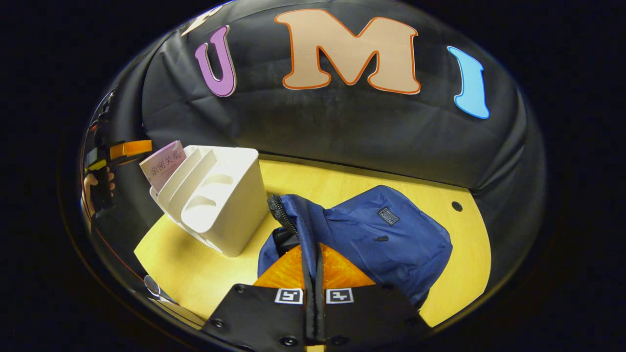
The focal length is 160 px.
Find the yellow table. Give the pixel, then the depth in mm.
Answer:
[342,186], 513 mm

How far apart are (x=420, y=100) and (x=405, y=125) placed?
101 mm

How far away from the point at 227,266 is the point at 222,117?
0.547 metres

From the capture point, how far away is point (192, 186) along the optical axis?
13.44 inches

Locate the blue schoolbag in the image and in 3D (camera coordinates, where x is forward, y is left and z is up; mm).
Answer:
[381, 234], at (321, -158, -142)

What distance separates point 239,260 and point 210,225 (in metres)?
0.150

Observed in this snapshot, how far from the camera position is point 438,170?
45.4cm

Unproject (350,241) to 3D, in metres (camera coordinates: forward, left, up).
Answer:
(0.316, -0.082, -0.151)

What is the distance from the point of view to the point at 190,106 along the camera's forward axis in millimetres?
428

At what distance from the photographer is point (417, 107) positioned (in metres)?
0.314

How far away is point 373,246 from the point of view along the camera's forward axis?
299mm

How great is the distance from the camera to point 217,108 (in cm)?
43.5

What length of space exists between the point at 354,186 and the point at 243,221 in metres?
0.362

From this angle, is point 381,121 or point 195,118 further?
point 195,118

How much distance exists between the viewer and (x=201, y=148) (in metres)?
0.395

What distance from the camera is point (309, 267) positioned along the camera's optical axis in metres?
0.095

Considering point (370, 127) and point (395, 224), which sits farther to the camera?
point (370, 127)

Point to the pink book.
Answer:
[163,165]

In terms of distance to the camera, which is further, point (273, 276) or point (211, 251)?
point (211, 251)

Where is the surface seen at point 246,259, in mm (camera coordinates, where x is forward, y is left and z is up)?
(298, 156, -206)
